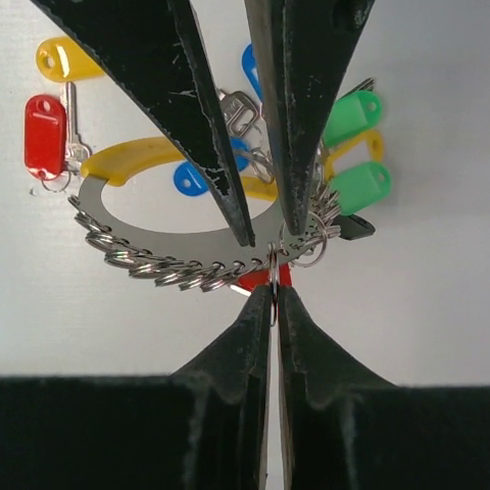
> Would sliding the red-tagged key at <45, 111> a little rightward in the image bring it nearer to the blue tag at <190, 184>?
Yes.
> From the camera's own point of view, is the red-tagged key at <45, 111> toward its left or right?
Left.
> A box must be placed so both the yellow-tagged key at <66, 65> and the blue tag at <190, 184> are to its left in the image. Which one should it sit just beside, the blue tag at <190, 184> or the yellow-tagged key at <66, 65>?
The blue tag.
